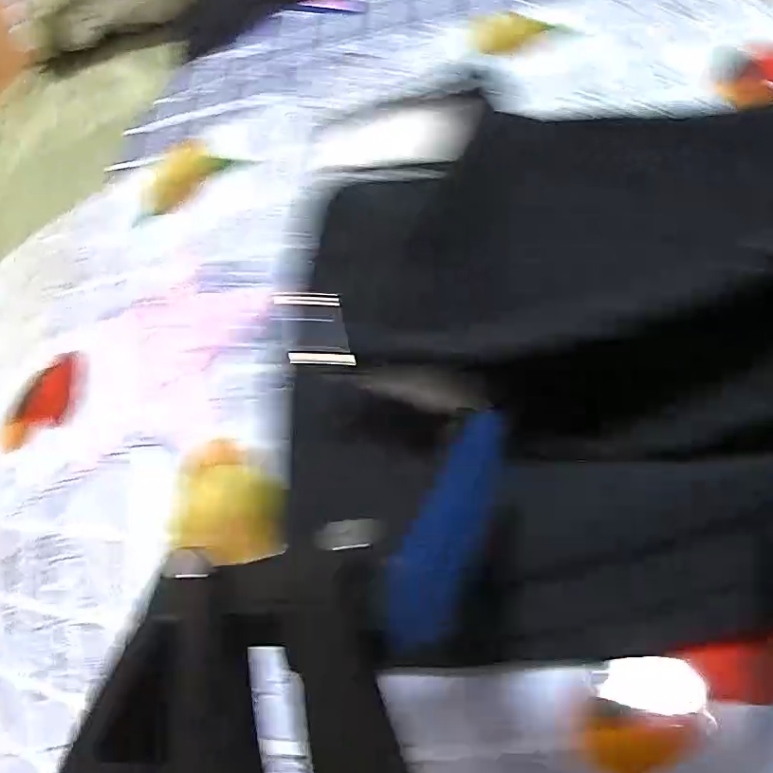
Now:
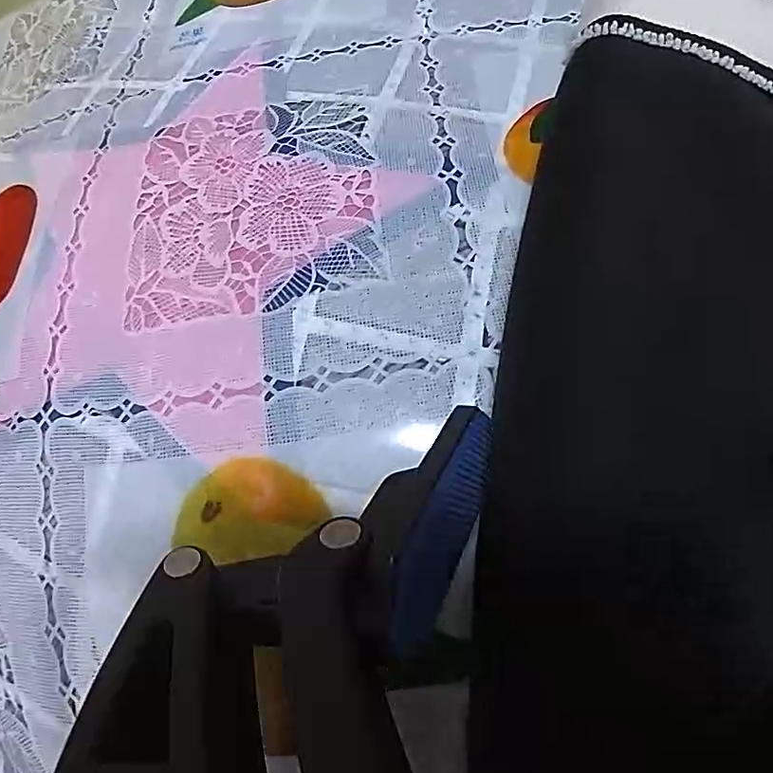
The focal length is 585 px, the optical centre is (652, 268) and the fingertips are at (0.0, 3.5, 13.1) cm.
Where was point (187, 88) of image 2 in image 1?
[148, 272]
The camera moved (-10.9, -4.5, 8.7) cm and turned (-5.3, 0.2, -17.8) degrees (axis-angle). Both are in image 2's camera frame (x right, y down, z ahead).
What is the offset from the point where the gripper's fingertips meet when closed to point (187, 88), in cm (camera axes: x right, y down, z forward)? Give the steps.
In image 1: (148, 272)
Lens distortion: too large to triangulate
Depth by eye ≈ 14.2 cm
Right of the camera ≈ -15.6 cm
Down from the camera ≈ -6.0 cm
Offset = (right, down, depth) − fingertips = (-15.6, -6.0, 14.2) − (0.0, 3.5, 13.1) = (-15.6, -9.5, 1.1) cm
Between the fingers? no
